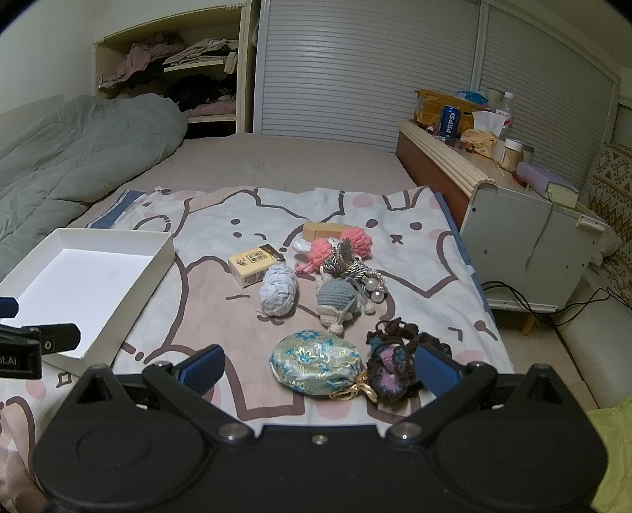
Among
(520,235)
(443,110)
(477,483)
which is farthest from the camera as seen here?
(443,110)

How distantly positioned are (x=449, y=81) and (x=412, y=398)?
1221mm

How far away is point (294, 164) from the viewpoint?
2.833ft

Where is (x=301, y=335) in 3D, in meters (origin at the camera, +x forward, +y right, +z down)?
(0.319, -0.023, 0.067)

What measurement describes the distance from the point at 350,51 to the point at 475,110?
540mm

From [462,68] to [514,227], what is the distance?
2.962 ft

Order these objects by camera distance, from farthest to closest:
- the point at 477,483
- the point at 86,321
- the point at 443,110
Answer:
1. the point at 443,110
2. the point at 86,321
3. the point at 477,483

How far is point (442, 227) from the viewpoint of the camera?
1.669 ft

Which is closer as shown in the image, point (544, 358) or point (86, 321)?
point (86, 321)

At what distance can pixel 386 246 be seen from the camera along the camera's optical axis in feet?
1.662

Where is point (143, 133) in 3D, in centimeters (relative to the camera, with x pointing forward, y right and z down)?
(83.8, -65.5, -51.5)

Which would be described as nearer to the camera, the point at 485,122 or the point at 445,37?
the point at 485,122

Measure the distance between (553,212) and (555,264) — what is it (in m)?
0.141

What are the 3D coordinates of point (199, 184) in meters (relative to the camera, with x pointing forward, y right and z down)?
(0.725, -0.335, -0.245)

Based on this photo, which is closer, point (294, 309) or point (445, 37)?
point (294, 309)

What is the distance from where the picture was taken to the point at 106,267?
1.368ft

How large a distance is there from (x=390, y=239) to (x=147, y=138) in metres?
0.928

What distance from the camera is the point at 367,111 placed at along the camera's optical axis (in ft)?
3.516

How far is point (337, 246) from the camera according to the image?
434mm

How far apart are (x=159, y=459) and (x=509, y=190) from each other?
56.4cm

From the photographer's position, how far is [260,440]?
0.174ft

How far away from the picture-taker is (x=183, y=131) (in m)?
1.021

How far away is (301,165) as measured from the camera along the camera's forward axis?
859 mm
